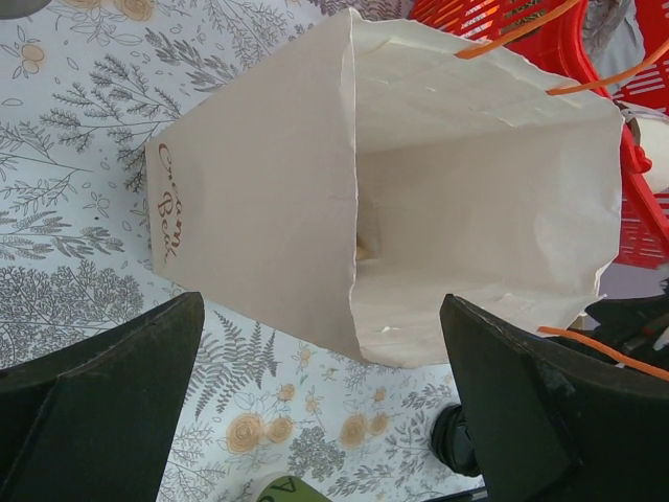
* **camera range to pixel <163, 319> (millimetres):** 116
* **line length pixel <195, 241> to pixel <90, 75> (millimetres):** 177
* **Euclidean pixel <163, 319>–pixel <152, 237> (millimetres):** 240
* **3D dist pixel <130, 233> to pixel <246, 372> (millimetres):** 171
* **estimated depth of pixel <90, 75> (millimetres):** 311
